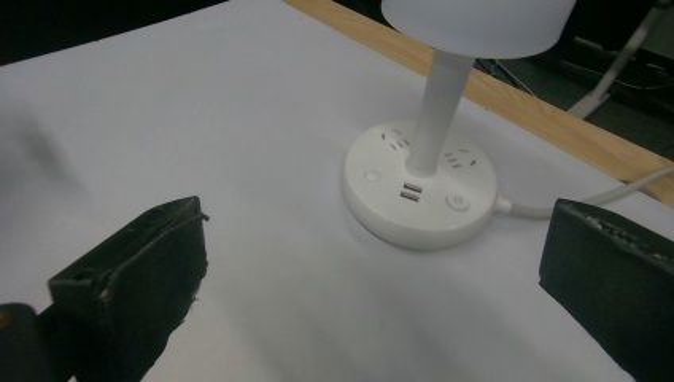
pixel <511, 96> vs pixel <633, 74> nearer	pixel <511, 96>
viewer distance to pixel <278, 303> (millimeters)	221
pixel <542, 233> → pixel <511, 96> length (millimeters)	219
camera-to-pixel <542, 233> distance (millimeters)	262
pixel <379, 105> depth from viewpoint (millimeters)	359
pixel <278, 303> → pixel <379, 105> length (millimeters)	227
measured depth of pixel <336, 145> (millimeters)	318
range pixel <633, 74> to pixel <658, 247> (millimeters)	2045
